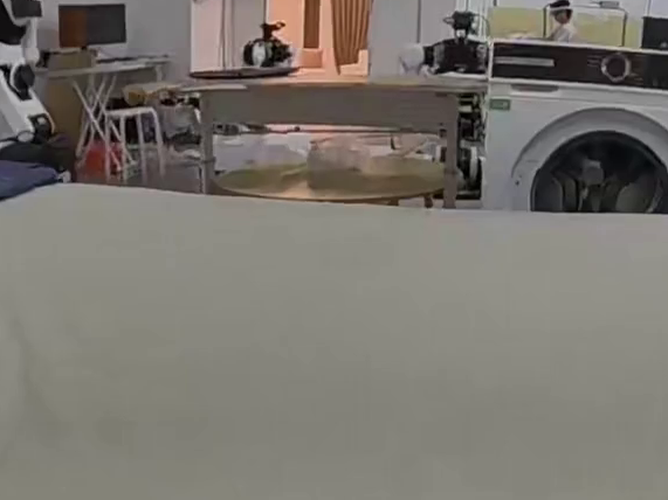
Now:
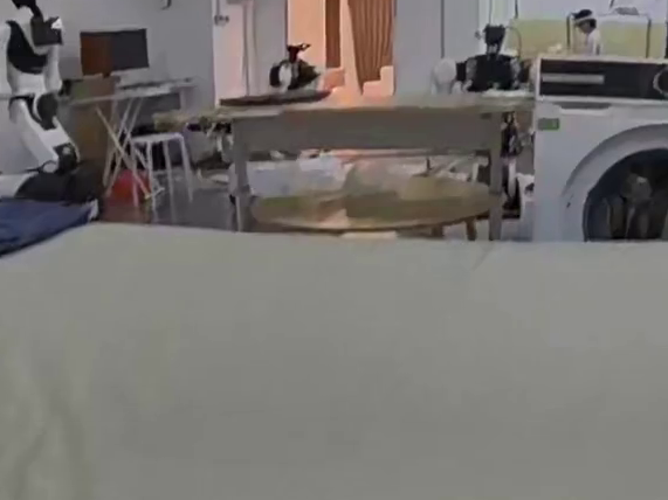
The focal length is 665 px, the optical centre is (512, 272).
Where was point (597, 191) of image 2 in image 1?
[546, 171]
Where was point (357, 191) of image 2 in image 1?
[319, 165]
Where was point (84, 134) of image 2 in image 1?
[60, 106]
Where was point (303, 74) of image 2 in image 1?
[277, 52]
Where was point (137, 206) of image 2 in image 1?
[109, 175]
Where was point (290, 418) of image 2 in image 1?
[218, 345]
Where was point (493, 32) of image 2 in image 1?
[461, 17]
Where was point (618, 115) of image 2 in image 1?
[566, 97]
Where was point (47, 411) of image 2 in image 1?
[7, 336]
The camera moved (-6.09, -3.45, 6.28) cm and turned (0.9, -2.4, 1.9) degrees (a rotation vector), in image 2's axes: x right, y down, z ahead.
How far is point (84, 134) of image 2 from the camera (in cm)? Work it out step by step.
Match in image 1: (60, 106)
Lens distortion: too large to triangulate
Depth by eye: about 415.8 cm
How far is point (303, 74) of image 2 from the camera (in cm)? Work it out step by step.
Match in image 1: (277, 52)
Lens distortion: too large to triangulate
Depth by eye: about 367.8 cm
